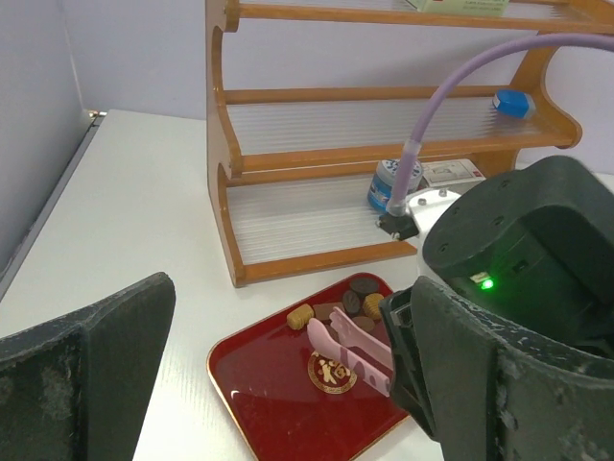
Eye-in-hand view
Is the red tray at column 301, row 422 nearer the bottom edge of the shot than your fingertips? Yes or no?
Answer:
yes
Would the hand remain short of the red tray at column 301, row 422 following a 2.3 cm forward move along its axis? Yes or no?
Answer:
yes
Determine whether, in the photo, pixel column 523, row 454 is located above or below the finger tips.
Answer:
below
